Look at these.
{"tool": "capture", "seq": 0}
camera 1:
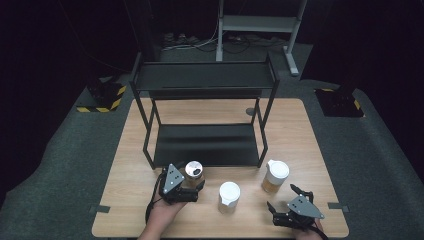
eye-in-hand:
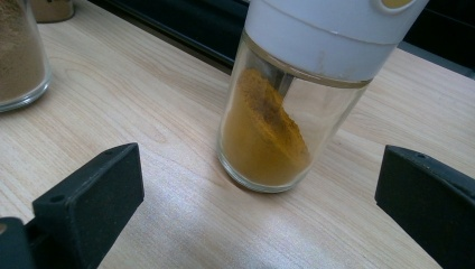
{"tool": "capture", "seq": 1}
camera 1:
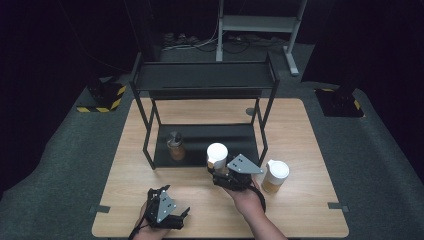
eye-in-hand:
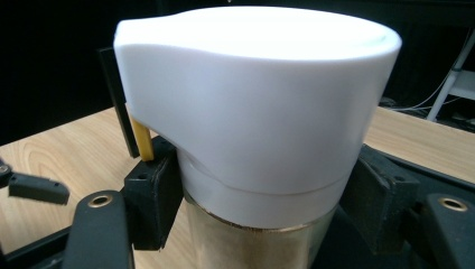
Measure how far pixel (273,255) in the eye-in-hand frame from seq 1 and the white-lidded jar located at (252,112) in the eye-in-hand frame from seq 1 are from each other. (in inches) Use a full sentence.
The estimated distance from the white-lidded jar located at (252,112) in the eye-in-hand frame from seq 1 to pixel (273,255) in the eye-in-hand frame from seq 1 is 1.9 inches.

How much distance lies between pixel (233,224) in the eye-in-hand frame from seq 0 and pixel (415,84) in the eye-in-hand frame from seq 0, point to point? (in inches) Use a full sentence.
The vector from pixel (233,224) in the eye-in-hand frame from seq 0 to pixel (415,84) in the eye-in-hand frame from seq 0 has a length of 9.4 inches.

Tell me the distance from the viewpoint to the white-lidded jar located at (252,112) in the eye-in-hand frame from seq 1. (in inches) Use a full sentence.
By my estimate, the white-lidded jar located at (252,112) in the eye-in-hand frame from seq 1 is 1.8 inches from the camera.

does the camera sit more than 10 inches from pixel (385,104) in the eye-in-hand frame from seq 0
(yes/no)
No.

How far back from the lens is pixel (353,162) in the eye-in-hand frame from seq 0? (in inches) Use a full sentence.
Measured from the camera, pixel (353,162) in the eye-in-hand frame from seq 0 is 5.2 inches away.

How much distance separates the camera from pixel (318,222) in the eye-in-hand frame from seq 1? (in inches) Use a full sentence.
The distance between the lens and pixel (318,222) in the eye-in-hand frame from seq 1 is 2.8 inches.

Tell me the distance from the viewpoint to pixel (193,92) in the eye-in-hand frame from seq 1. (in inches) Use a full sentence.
Along the camera's viewing axis, pixel (193,92) in the eye-in-hand frame from seq 1 is 1.9 inches out.

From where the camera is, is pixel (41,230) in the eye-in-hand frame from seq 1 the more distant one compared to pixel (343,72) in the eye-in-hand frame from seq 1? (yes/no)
Yes.

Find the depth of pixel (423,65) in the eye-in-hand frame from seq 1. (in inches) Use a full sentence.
In camera coordinates, pixel (423,65) in the eye-in-hand frame from seq 1 has a depth of 58.9 inches.

